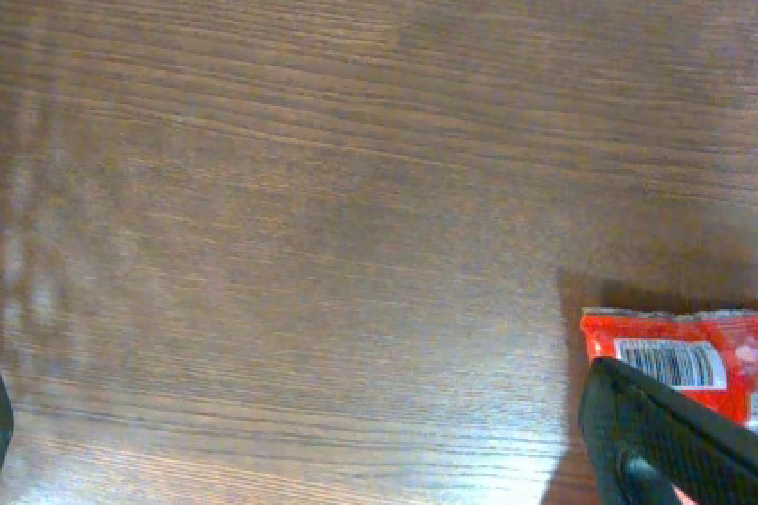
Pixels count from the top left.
[INFO] fingertips to the barcode label seen at (683, 363) along approach axis (cm): 12.4
[INFO] TCP lateral offset to the barcode label seen at (683, 363) (cm): right: 17.0
